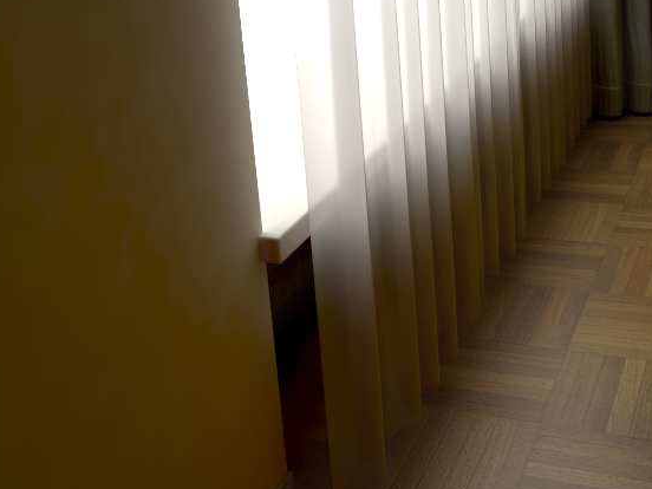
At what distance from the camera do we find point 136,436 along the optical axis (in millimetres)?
1227

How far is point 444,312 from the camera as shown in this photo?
6.42 feet

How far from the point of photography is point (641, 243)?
2486 millimetres

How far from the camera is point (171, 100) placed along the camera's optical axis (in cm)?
122

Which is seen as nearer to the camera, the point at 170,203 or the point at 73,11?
the point at 73,11

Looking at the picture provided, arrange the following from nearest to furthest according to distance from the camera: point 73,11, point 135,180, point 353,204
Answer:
point 73,11
point 135,180
point 353,204

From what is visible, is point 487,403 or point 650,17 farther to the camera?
point 650,17

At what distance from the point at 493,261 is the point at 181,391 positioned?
1.12m

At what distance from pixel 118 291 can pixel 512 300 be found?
4.20 feet

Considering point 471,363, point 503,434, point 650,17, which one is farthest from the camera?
point 650,17

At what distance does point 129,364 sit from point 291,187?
51 centimetres

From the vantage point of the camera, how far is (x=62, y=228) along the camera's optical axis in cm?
106

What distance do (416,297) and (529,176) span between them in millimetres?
923

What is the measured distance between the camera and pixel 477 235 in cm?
218

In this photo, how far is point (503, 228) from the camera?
7.73 feet

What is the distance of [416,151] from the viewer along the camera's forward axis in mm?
1738

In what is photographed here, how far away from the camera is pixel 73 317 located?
3.59ft

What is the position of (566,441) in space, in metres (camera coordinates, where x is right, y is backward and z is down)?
(0.40, -1.80, 0.32)

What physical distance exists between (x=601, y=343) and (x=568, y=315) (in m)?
0.13

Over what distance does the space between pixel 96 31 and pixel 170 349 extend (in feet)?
1.32

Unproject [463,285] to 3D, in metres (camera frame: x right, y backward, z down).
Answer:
(0.27, -2.08, 0.08)

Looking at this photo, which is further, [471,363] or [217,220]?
[471,363]

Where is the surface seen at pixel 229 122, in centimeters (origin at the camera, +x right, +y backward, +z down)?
(-13, -135, -16)
